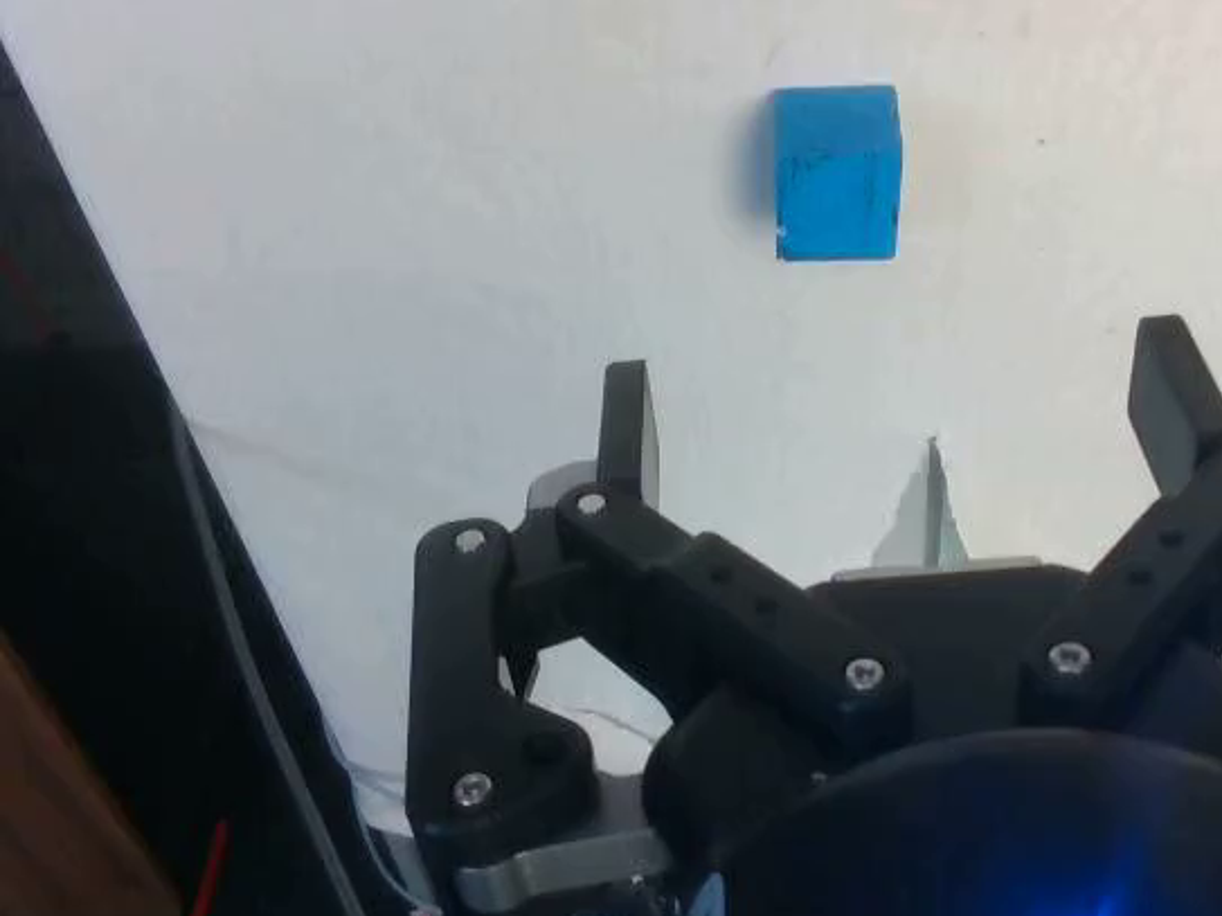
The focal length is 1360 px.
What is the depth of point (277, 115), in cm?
57.1
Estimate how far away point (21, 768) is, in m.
1.032
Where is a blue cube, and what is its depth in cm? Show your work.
Position in the image: (838, 131)
Endpoints: (838, 88), (838, 257)
Size in pixels = 257 - 88 = 169 px
True size ≈ 6.6 cm
Depth = focal length × true size / size in pixels = 1360 × 6.6 / 169 = 53.1 cm
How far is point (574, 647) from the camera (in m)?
0.824
